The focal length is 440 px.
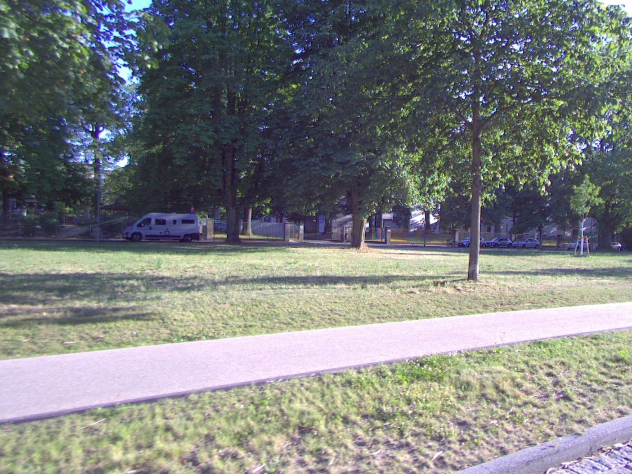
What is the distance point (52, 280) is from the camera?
29.7ft

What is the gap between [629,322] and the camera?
22.5ft

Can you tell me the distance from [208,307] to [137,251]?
11.4 meters

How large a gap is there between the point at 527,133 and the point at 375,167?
13.5 m

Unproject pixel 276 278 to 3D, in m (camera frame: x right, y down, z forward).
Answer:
(-0.93, 0.95, 10.79)

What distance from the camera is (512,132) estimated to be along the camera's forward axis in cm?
1052

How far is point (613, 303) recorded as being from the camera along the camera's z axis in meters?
8.64

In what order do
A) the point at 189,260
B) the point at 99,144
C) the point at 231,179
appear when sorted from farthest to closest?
the point at 99,144, the point at 231,179, the point at 189,260

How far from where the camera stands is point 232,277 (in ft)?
35.3

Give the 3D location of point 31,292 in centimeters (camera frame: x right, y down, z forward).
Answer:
(-446, 85, 740)

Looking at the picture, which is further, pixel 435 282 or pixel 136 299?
pixel 435 282

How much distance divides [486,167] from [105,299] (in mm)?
10871

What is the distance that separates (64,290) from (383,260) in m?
11.7

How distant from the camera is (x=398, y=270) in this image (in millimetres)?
13842

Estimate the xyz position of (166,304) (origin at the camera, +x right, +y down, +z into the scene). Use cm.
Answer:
(-227, 99, 699)

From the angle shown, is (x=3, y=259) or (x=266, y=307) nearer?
(x=266, y=307)

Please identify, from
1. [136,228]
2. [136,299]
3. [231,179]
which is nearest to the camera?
[136,299]

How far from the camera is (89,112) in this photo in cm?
761

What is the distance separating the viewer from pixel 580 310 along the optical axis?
777cm

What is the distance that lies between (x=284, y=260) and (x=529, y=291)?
27.5 feet

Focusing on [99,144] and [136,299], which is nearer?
[136,299]

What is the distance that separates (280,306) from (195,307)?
1.30 metres

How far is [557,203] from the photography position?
4130cm
